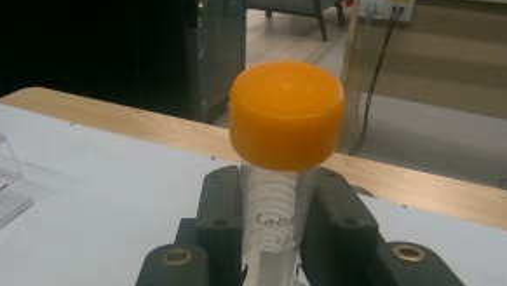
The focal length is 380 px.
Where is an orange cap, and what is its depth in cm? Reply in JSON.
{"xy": [286, 102], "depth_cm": 5.7}
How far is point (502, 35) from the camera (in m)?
1.155
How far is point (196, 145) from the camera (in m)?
0.477
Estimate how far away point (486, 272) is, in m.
0.291
